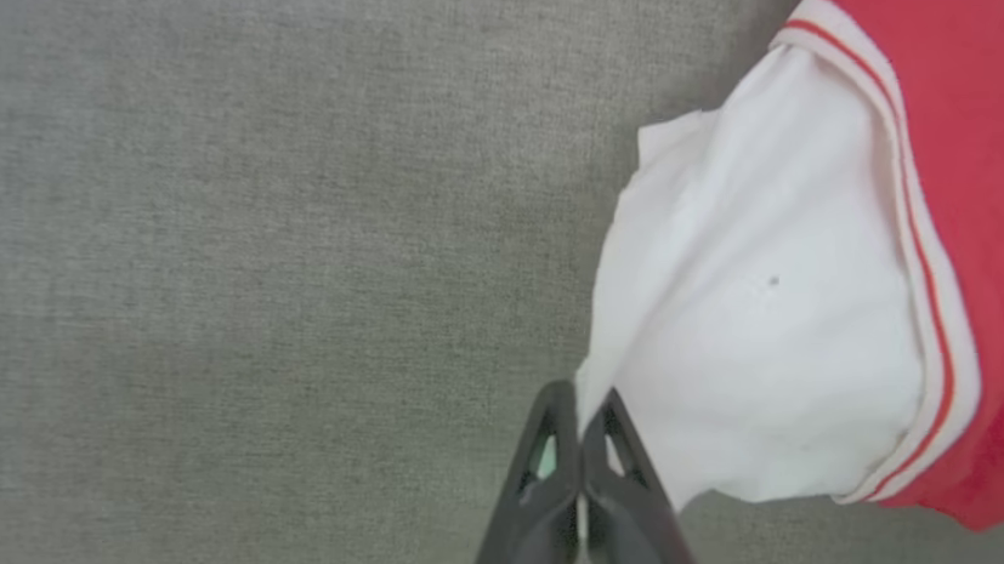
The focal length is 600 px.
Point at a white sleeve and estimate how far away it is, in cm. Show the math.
Position in the image: (755, 343)
Endpoints: (703, 112), (770, 498)
Size in pixels = sqrt((770 - 703)**2 + (498 - 112)**2) = 392 px
True size ~ 10.0 cm
Distance from the camera = focal length * true size / size in pixels = 600 * 10.0 / 392 = 15.3 cm
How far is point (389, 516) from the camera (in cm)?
17.1
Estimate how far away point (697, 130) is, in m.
0.146
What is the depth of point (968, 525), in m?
0.183
